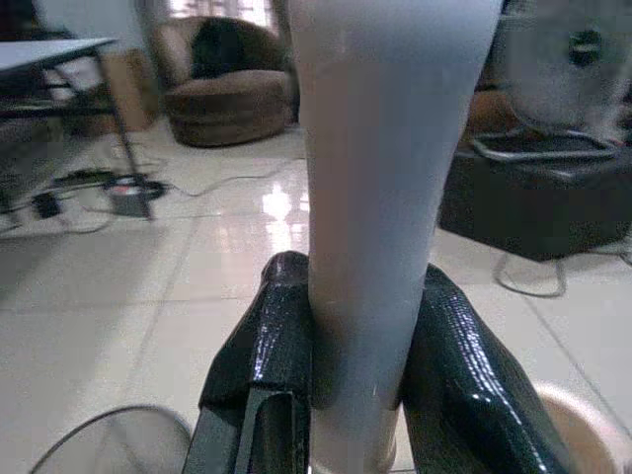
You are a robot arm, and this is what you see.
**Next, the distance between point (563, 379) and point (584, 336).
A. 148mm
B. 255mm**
A

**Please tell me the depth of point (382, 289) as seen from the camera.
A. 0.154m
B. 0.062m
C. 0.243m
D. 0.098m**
B

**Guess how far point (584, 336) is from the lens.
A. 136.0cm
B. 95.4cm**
B

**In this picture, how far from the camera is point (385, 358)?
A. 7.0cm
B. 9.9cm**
A

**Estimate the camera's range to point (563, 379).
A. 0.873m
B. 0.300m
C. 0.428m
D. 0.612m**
A

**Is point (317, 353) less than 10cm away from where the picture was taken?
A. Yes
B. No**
A

